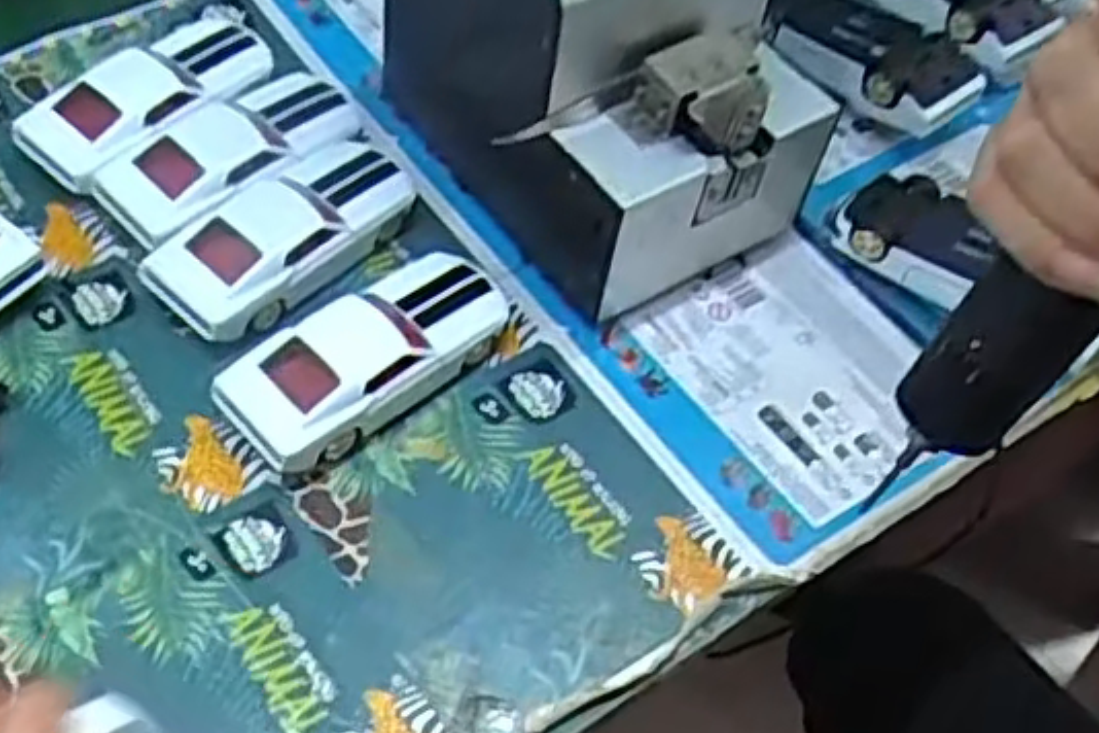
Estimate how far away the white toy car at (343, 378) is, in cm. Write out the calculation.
Endpoints: (245, 439), (487, 273)
True size ≈ 12.5 cm
Size in pixels = √((487 - 245)² + (439 - 273)²) = 293 px
Focal length ≈ 1200 px
Distance = focal length · true size / size in pixels = 1200 · 12.5 / 293 = 51.2 cm
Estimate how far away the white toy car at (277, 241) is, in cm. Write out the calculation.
Endpoints: (176, 317), (392, 159)
True size ≈ 12.2 cm
Size in pixels = √((392 - 176)² + (317 - 159)²) = 268 px
Distance = focal length · true size / size in pixels = 1200 · 12.2 / 268 = 54.6 cm
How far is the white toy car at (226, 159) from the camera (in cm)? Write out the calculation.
Endpoints: (108, 214), (337, 87)
True size ≈ 12.5 cm
Size in pixels = √((337 - 108)² + (214 - 87)²) = 262 px
Distance = focal length · true size / size in pixels = 1200 · 12.5 / 262 = 57.3 cm
